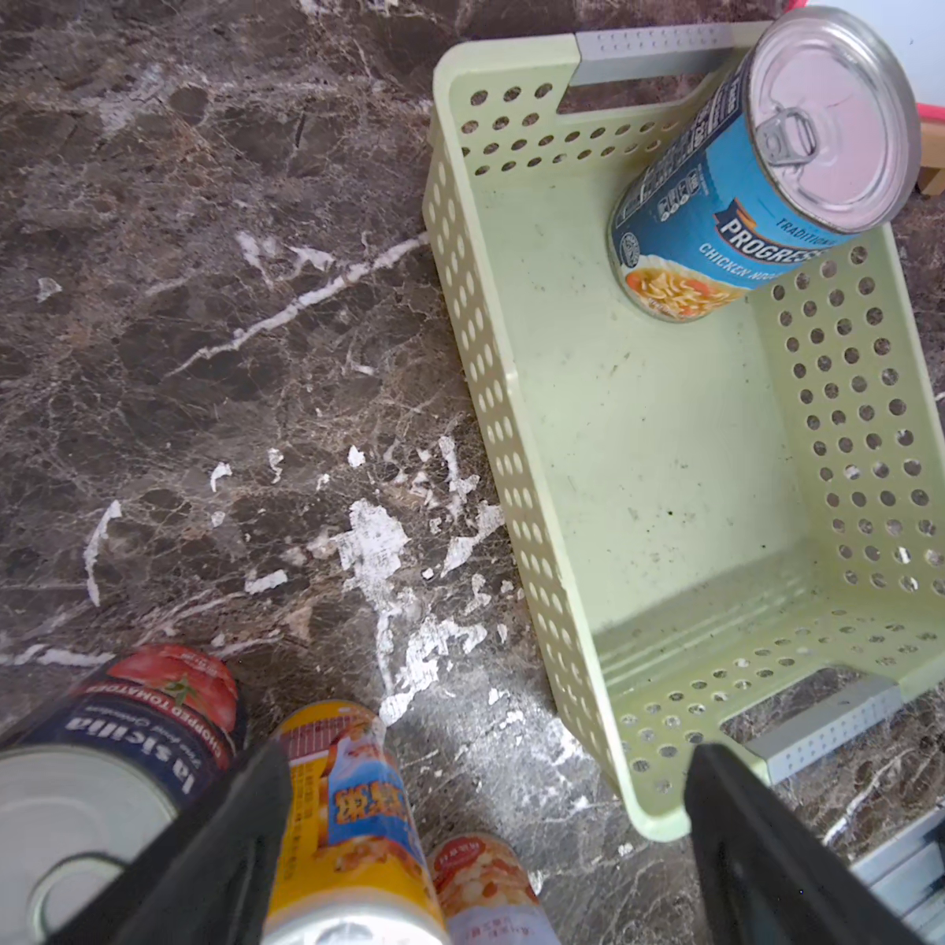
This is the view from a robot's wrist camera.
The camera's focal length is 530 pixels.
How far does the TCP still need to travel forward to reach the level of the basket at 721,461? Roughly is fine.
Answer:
0.22 m.
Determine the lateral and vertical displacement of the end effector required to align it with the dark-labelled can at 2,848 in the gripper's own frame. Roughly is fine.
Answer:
Left 0.12 m, then down 0.05 m.
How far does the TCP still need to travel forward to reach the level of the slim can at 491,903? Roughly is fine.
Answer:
0.06 m.
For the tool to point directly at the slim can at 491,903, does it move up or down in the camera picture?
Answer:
Down.
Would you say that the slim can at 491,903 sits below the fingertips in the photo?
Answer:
Yes.
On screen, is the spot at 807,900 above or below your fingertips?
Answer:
Below.
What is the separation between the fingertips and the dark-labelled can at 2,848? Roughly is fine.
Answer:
0.13 m.
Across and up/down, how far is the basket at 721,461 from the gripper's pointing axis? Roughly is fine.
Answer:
Right 0.14 m, then down 0.05 m.
